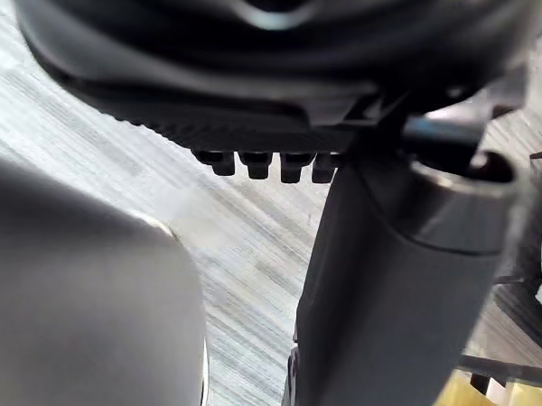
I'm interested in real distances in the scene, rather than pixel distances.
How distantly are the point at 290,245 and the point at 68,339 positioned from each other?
0.566 metres

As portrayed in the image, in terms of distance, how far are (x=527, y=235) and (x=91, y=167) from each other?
1346 millimetres

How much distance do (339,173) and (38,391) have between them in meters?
0.124

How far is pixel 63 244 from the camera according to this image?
0.412 feet

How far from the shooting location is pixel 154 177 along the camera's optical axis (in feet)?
1.966

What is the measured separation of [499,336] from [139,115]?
3.621 ft

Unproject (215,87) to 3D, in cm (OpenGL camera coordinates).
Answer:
(-0.9, 1.9, -4.5)

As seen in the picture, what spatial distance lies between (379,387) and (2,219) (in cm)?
13.5

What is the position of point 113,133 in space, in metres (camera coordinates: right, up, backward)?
(-0.336, 0.146, -0.599)

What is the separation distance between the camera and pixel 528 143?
1088mm

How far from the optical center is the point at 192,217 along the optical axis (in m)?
0.602

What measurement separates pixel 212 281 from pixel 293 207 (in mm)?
265

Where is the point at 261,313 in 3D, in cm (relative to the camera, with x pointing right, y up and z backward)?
(-2.2, -25.1, -59.6)

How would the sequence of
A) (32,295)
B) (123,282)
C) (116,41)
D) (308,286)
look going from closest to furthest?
(116,41)
(308,286)
(32,295)
(123,282)

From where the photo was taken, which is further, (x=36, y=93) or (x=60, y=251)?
(x=36, y=93)

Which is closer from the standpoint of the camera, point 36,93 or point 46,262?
point 46,262

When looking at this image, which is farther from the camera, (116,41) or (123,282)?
(123,282)

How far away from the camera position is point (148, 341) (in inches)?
6.09

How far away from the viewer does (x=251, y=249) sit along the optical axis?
625 millimetres

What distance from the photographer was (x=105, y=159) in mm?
580

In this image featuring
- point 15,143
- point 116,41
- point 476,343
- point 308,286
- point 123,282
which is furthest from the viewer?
point 476,343

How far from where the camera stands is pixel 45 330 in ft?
0.334

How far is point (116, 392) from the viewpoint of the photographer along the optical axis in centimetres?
12.2
